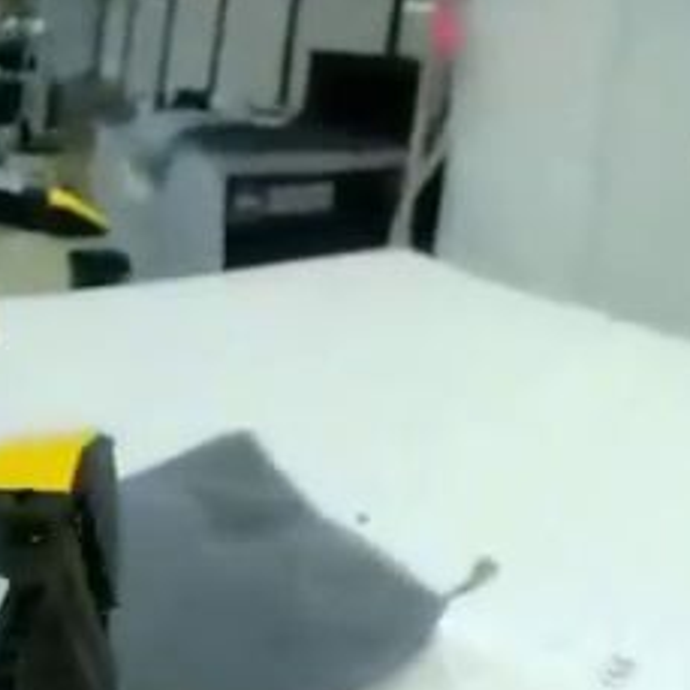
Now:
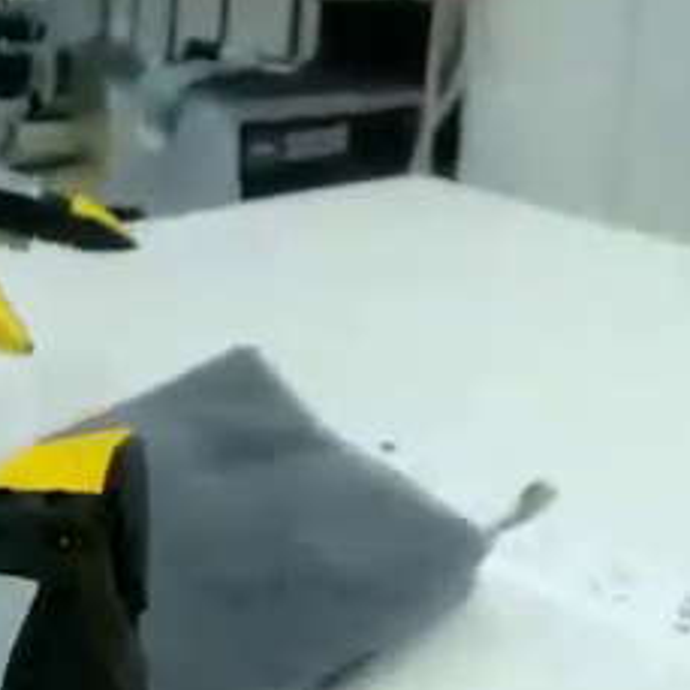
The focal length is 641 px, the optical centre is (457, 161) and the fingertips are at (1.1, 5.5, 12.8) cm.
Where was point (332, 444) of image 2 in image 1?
[315, 515]
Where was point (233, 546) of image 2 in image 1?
[235, 598]
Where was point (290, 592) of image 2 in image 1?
[281, 633]
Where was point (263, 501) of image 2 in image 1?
[261, 566]
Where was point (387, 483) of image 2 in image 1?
[360, 550]
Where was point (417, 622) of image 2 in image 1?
[382, 668]
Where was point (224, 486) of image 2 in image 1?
[229, 553]
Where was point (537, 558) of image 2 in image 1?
[487, 622]
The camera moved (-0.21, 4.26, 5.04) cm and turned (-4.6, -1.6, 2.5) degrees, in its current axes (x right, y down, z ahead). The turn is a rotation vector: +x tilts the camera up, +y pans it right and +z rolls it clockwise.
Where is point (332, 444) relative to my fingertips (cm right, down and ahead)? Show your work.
Match in image 1: (315, 515)
Lens distortion: too large to triangulate
Depth ≈ 27.9 cm
Right of the camera ≈ -5.9 cm
Down from the camera ≈ 13.4 cm
From the fingertips = (right, down, depth) - fingertips = (-5.9, 13.4, 27.9) - (1.1, 5.5, 12.8) = (-7.0, 7.9, 15.1) cm
Is that point where the fingertips would close? no
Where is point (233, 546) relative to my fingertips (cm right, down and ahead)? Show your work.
Match in image 1: (235, 598)
Lens distortion: too large to triangulate
Depth ≈ 21.0 cm
Right of the camera ≈ -8.9 cm
Down from the camera ≈ 15.3 cm
From the fingertips = (right, down, depth) - fingertips = (-8.9, 15.3, 21.0) - (1.1, 5.5, 12.8) = (-10.0, 9.8, 8.2) cm
Is that point where the fingertips would close? no
